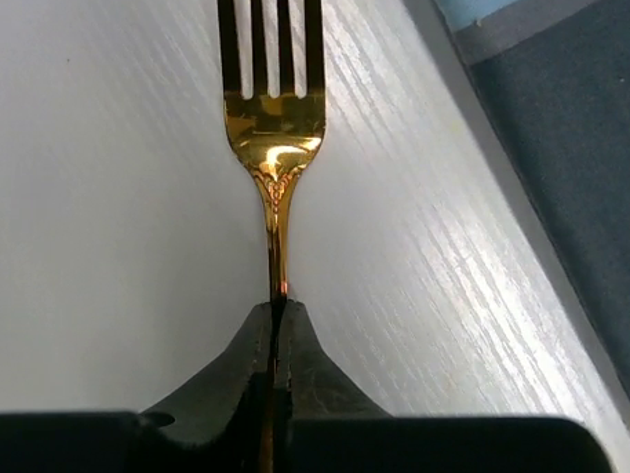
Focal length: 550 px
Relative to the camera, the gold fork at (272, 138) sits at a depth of 137 mm.
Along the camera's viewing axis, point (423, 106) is 139 mm out.
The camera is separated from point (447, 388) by 150 mm.
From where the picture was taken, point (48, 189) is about 141 mm away.
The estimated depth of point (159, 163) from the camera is 140 mm.
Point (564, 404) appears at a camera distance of 151 mm.
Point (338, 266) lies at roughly 145 mm from the camera.
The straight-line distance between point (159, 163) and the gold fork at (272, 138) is 30 mm.
